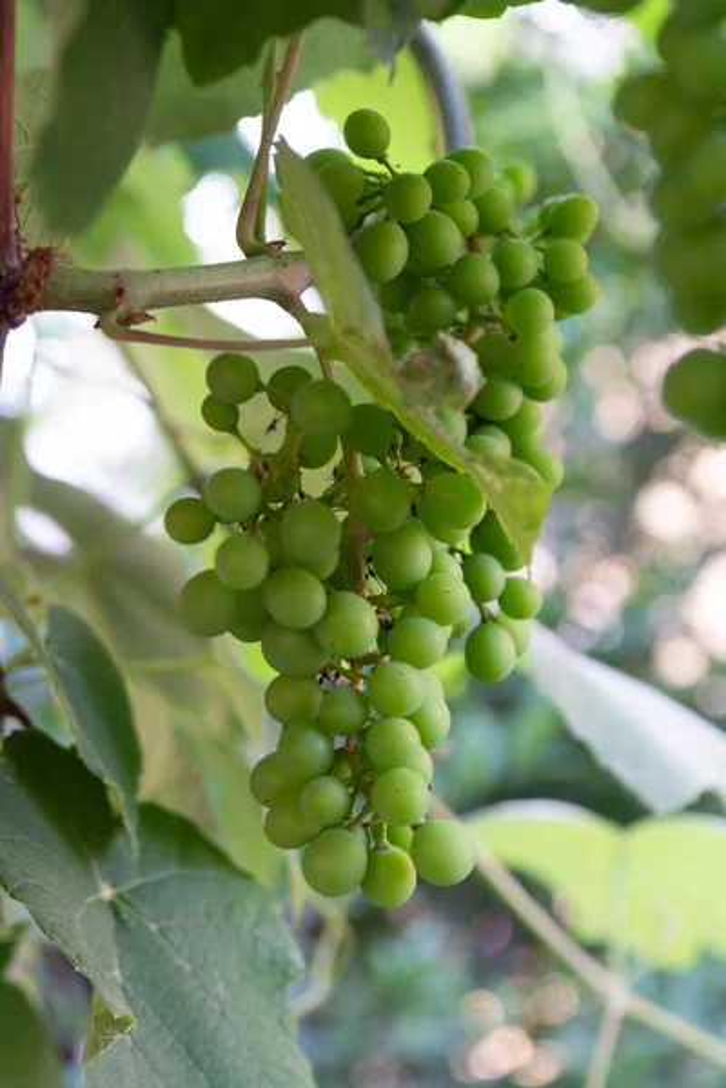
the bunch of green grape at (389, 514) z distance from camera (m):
0.366
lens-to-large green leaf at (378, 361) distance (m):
0.341
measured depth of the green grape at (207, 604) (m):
0.374
